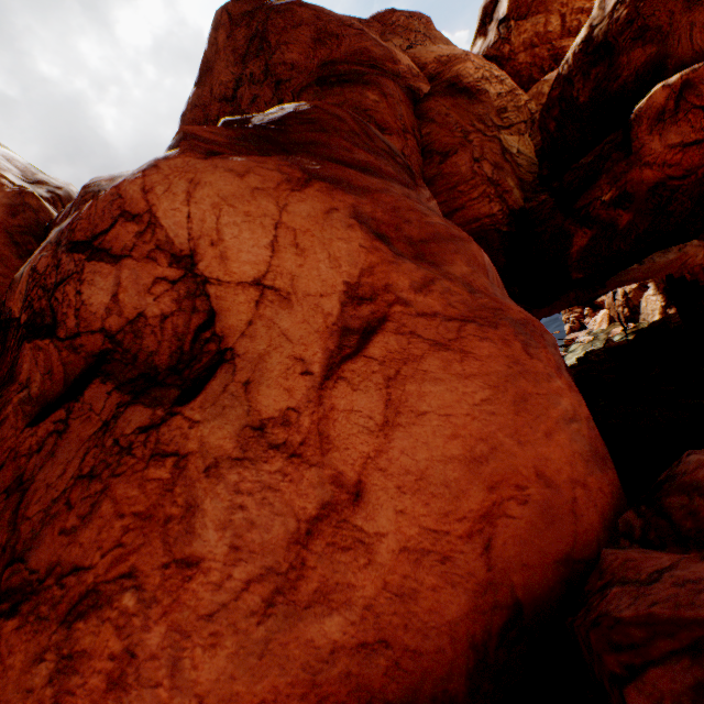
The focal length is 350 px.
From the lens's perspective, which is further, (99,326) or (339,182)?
(339,182)

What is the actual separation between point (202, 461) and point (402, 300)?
16.4ft

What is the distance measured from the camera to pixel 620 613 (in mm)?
4523

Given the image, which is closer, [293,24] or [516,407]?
[516,407]

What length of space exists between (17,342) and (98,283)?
2.95m

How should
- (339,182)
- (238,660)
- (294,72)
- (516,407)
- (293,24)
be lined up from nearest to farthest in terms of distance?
1. (238,660)
2. (516,407)
3. (339,182)
4. (294,72)
5. (293,24)

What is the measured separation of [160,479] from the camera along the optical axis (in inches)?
230

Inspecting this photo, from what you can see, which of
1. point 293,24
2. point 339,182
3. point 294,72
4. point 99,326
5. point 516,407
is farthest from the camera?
point 293,24

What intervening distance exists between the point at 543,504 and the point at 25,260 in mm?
15517

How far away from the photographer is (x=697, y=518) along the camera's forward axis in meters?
6.36

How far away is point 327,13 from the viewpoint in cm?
2295

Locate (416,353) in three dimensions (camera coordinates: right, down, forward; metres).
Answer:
(1.33, 0.03, 7.29)

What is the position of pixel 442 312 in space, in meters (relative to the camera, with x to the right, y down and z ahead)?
(2.07, -0.89, 8.02)

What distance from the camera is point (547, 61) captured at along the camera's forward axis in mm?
28266

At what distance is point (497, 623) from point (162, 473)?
242 inches

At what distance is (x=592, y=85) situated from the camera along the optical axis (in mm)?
17328

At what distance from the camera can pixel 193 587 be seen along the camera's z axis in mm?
5125

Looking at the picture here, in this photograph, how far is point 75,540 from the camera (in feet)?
18.0

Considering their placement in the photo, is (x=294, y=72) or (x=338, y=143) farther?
(x=294, y=72)

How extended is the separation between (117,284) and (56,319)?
1778 mm

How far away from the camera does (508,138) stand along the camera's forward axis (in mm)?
22906

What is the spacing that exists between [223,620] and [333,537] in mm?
1871

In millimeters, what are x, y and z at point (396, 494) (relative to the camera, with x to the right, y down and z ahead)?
(763, 2439, 6027)
